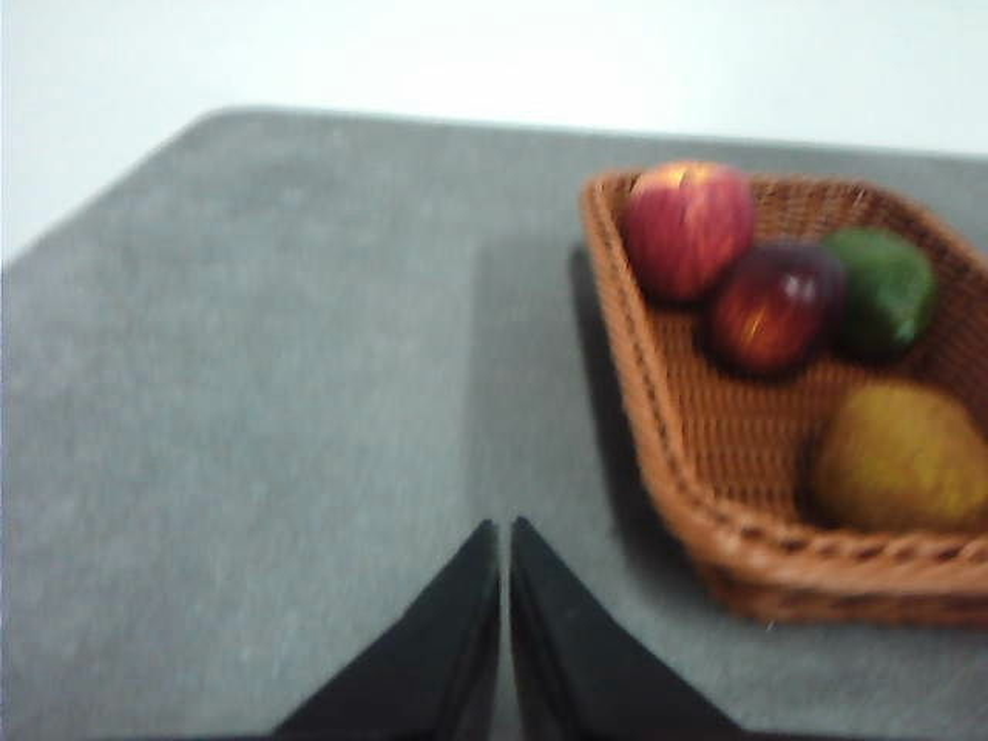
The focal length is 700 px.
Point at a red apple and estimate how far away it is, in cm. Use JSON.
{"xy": [687, 229], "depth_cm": 35.1}
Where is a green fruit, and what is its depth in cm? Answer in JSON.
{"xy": [883, 289], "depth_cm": 32.8}
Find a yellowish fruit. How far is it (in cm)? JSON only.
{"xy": [902, 456], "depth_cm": 23.2}
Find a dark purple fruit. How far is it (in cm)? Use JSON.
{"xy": [774, 306], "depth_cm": 30.8}
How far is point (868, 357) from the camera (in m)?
0.343
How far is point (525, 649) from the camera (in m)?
0.101
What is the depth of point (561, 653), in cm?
8.0
